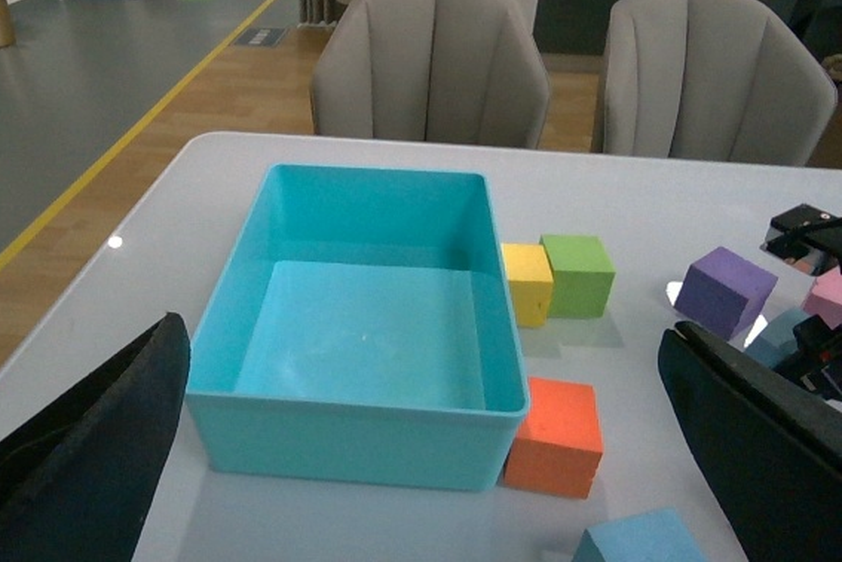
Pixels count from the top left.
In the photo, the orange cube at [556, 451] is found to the right of the gripper.
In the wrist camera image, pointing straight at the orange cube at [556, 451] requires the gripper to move down.
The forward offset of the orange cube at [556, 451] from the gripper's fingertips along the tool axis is 7.7in.
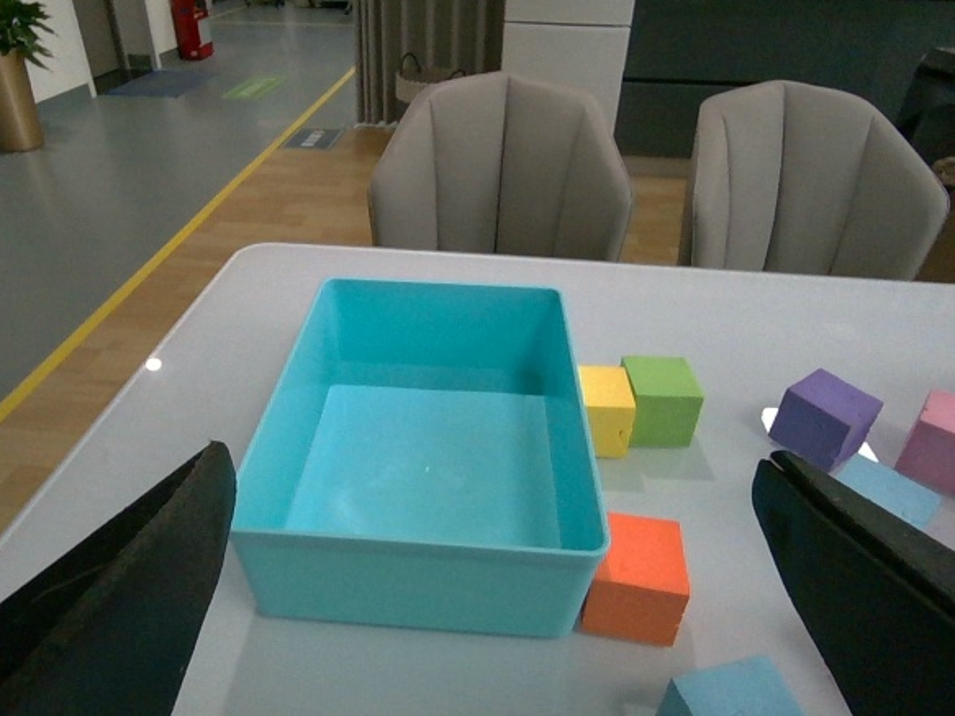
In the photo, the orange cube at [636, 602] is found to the right of the gripper.
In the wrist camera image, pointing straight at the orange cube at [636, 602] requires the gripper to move down.
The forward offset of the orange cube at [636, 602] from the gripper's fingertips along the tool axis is 7.7in.
